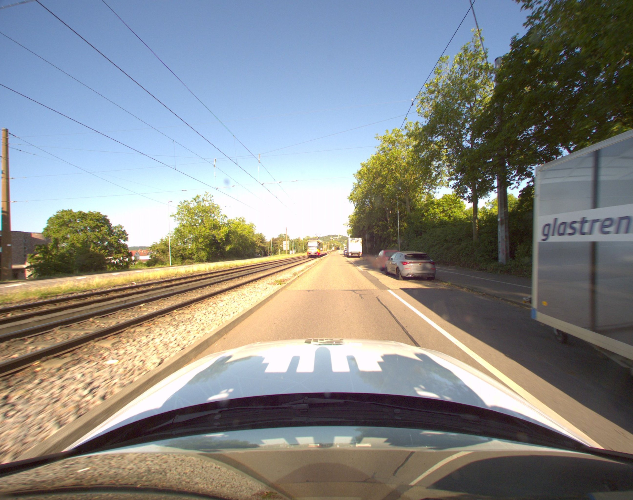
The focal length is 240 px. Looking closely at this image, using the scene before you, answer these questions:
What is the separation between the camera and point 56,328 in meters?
4.63

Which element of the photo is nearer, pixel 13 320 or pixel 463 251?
pixel 13 320

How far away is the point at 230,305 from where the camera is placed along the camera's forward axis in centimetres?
622

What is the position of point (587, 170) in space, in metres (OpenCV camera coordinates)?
(2.96, -0.85, 2.63)

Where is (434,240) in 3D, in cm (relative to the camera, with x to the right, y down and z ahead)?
(1040, -75, 2177)

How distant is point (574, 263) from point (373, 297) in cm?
505

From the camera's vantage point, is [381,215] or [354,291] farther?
[381,215]

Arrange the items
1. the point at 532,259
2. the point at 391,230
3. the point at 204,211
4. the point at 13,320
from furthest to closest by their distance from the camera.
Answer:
the point at 204,211, the point at 391,230, the point at 13,320, the point at 532,259

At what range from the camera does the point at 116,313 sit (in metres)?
5.84

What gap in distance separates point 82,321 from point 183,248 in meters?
44.6

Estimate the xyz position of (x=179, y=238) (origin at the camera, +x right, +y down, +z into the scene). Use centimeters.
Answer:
(-2578, -175, 4312)

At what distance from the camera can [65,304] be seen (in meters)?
6.10

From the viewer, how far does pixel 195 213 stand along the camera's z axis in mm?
45732

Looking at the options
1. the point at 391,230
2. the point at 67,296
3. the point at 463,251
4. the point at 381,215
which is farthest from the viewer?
the point at 381,215

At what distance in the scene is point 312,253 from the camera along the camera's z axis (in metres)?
44.6

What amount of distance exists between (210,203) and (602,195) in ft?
175

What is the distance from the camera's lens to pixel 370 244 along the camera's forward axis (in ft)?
209

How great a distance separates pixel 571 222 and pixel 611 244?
1.64 ft

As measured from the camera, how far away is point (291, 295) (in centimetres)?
800

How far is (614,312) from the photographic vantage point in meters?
2.37

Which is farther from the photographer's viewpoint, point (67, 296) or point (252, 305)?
point (67, 296)

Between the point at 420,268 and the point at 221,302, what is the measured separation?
8766 mm

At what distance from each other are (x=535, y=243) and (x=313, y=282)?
8602mm
